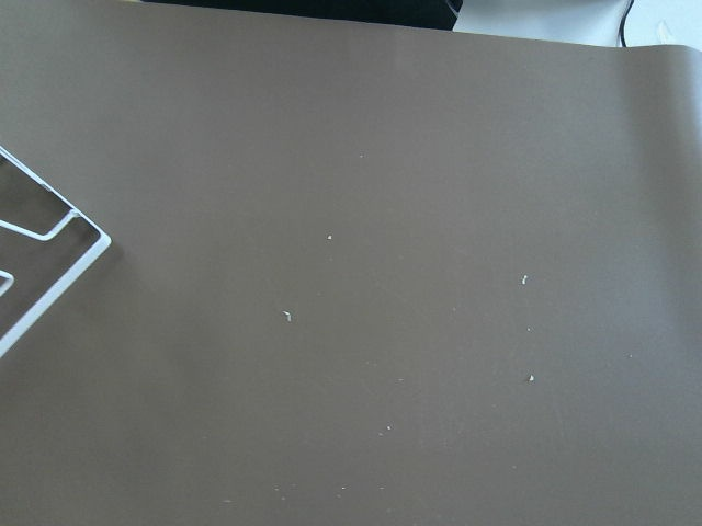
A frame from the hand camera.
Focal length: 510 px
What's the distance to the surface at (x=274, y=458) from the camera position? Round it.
33 cm.
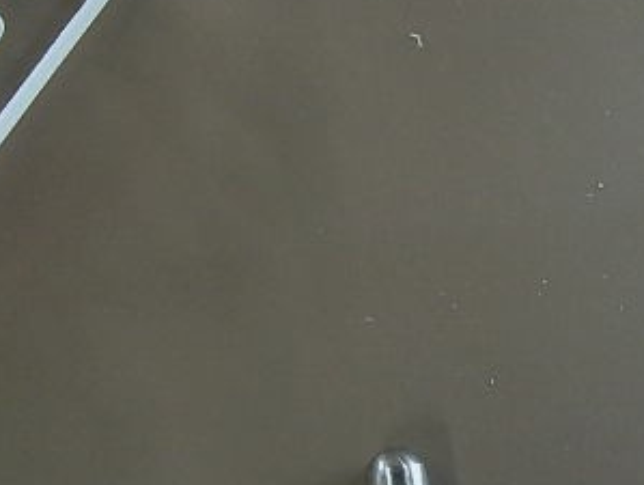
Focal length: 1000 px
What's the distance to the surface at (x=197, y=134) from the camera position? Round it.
42 cm.
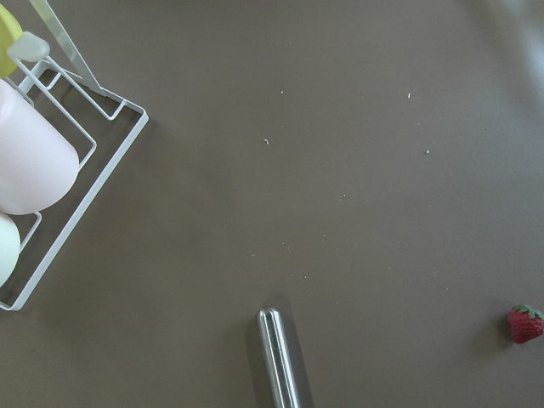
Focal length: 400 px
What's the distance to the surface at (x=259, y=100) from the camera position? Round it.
44 cm.
